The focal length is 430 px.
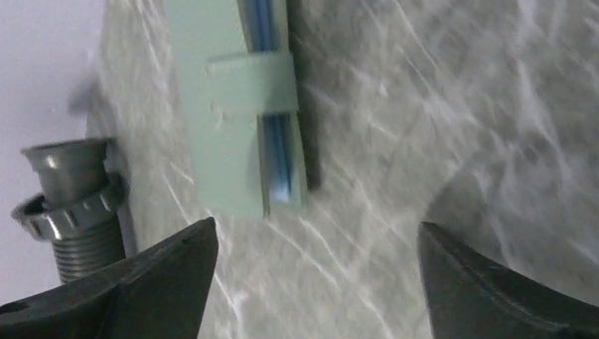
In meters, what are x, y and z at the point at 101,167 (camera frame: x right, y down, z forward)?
(-0.136, -0.001, 0.310)

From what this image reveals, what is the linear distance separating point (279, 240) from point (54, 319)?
0.146 m

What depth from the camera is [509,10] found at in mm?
116

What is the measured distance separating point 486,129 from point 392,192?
1.67 inches

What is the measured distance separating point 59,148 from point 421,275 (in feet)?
0.810

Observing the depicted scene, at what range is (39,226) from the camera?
0.292m

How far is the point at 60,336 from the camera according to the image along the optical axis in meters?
0.068

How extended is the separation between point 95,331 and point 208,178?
12.7 centimetres

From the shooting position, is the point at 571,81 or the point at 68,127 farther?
the point at 68,127

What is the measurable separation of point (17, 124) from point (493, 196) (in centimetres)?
32.1

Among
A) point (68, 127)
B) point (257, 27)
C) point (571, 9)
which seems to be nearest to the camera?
point (571, 9)

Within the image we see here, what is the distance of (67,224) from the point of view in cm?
29.2

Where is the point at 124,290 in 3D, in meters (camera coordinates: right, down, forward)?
(-0.035, 0.024, 0.088)

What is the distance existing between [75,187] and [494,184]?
265 millimetres

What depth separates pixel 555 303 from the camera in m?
0.073

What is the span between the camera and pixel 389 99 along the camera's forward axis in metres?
0.150

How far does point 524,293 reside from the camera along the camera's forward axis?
0.261ft

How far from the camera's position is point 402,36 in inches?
5.57

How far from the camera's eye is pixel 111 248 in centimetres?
31.9

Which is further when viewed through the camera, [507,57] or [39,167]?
[39,167]

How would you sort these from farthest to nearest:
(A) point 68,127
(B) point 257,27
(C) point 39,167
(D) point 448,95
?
1. (A) point 68,127
2. (C) point 39,167
3. (B) point 257,27
4. (D) point 448,95

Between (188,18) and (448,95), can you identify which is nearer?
(448,95)

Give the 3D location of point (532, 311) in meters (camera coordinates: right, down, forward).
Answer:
(0.039, 0.024, 0.069)
